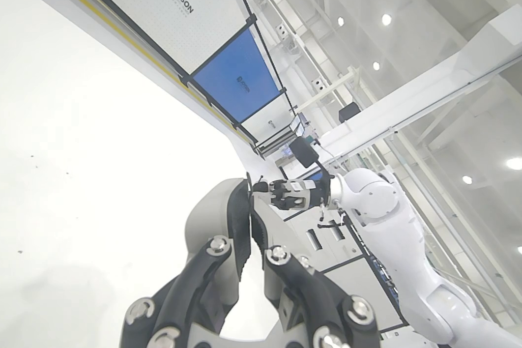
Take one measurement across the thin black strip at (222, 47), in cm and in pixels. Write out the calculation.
Actual span ≈ 86.8 cm
Edges: (192, 77), (255, 16)
Span in pixels = √((255 − 192)² + (77 − 16)²) = 88 px
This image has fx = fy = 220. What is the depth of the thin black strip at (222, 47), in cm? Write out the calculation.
Distance = focal length × actual span / span in pixels = 220 × 86.8 / 88 = 217.0 cm
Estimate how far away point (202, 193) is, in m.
0.453
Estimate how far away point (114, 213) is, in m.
0.246
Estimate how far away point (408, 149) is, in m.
4.537
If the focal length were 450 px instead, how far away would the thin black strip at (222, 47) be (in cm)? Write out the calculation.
Distance = focal length × actual span / span in pixels = 450 × 86.8 / 88 = 443.9 cm
